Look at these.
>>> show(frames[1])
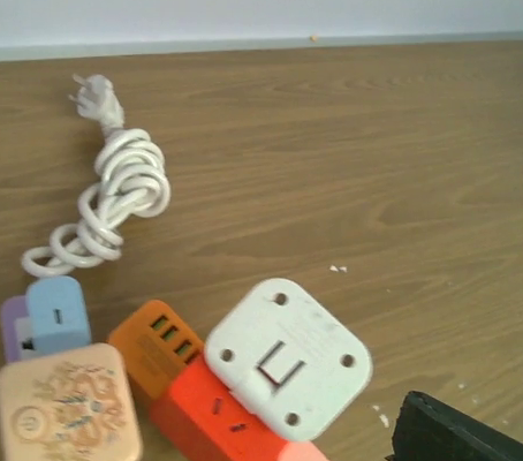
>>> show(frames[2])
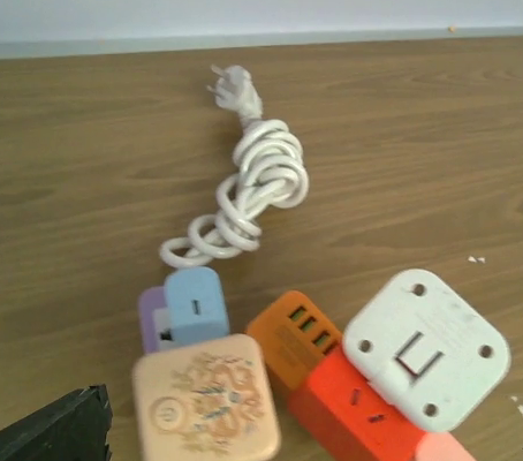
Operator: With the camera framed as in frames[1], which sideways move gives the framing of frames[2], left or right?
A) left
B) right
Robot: A
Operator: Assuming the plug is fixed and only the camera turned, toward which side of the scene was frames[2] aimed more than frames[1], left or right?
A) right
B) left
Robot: B
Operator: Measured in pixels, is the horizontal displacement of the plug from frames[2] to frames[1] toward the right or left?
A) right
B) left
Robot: B
